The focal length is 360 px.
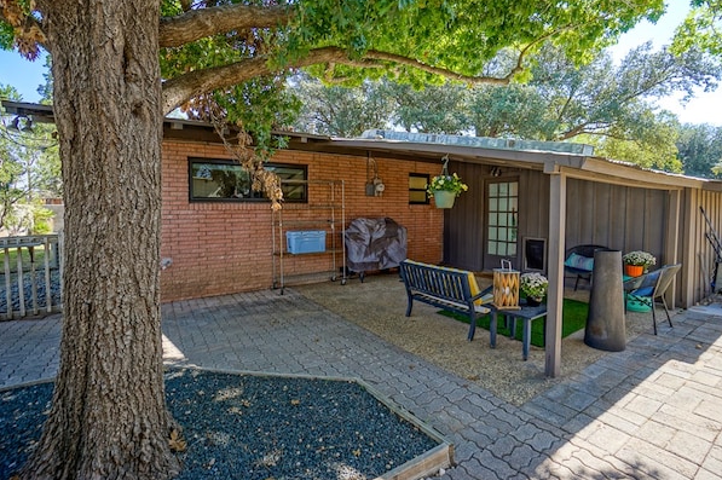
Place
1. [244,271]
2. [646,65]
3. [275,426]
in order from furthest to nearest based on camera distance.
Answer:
1. [646,65]
2. [244,271]
3. [275,426]

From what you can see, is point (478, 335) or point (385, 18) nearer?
point (385, 18)

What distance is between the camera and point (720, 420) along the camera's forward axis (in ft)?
8.93

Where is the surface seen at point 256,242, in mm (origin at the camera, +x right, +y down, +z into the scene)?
(-2041, 45, 7155)

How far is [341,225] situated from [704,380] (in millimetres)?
6224

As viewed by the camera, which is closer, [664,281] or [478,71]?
[664,281]

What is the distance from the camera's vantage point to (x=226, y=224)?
6810mm

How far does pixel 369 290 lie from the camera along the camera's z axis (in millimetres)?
7249

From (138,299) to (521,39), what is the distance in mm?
6023

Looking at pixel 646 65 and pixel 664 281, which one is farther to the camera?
pixel 646 65

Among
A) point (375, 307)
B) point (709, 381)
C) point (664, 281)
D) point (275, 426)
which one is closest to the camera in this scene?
point (275, 426)

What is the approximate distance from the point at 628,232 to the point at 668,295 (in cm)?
124

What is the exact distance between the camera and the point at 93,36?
6.21 feet

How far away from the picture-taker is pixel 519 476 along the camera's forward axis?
2.18 m

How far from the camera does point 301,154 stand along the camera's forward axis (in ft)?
24.6

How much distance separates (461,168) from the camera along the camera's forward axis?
9.52 m

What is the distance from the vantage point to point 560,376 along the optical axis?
3.45 metres

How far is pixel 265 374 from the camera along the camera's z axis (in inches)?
136

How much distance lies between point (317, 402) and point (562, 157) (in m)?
2.91

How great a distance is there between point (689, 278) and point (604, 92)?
10.6 metres

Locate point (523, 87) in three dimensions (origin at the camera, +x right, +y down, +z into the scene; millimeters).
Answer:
(5629, -5290, 12396)

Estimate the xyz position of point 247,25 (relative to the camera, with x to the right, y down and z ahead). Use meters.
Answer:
(-0.99, -1.87, 3.15)

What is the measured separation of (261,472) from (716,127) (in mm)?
39296
